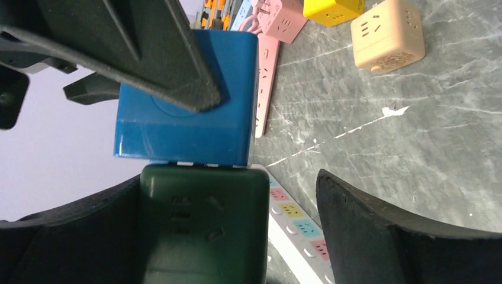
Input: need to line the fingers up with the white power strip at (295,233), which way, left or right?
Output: Right.
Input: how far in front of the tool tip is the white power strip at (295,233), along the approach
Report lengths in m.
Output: 0.050 m.
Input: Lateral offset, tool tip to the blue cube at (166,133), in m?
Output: 0.029 m left.
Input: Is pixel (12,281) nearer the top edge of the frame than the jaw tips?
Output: No.
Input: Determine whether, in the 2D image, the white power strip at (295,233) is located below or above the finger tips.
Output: Below.
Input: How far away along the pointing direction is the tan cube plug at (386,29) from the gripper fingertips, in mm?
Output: 178 mm.
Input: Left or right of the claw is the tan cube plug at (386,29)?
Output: Right.
